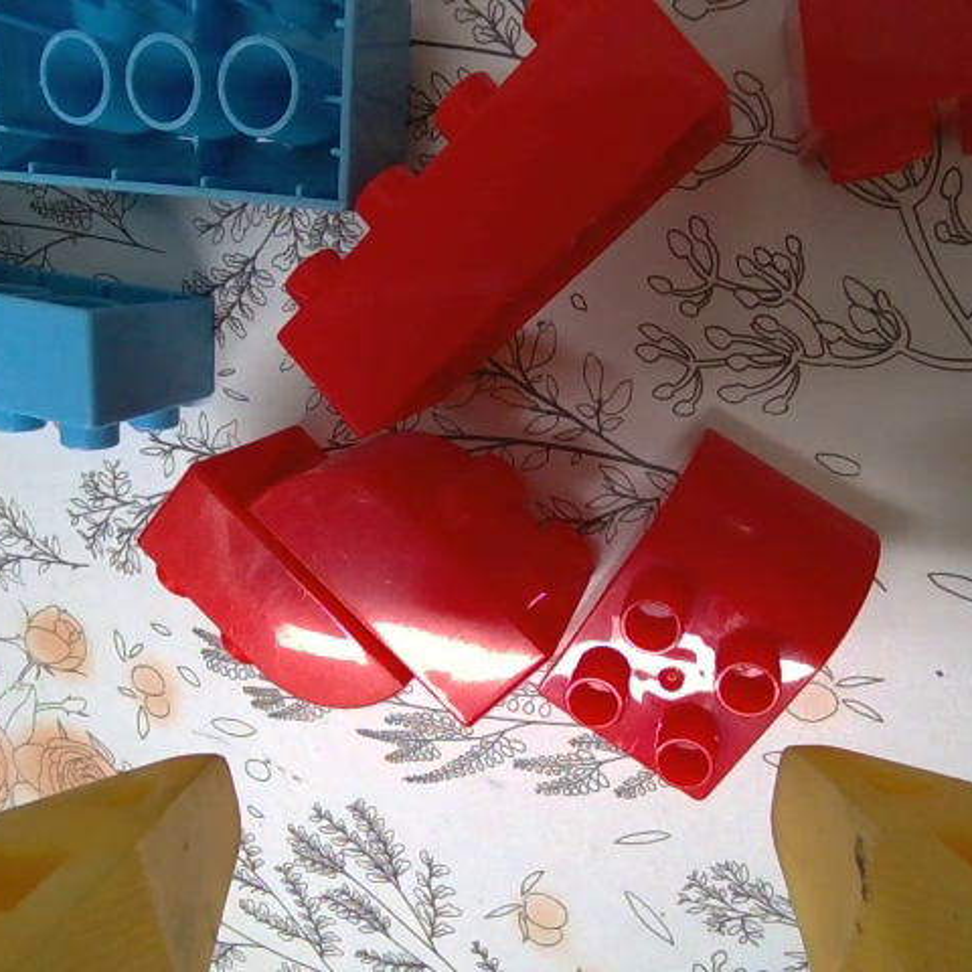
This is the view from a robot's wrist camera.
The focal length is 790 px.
Image-frame vertical shift to point the jaws at the blue brick at (88, 355)	up
distance from fingertips to the red lego at (736, 598)	4.4cm
fingertip advance needed to reach the blue brick at (88, 355)	4.9cm
left/right shift for the blue brick at (88, 355)	6.4cm to the left
